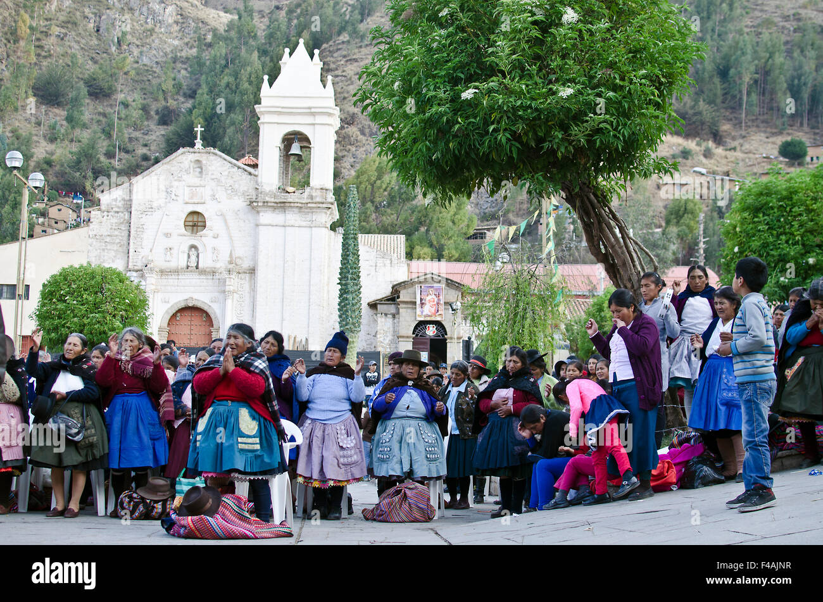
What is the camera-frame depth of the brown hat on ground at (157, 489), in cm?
743.4
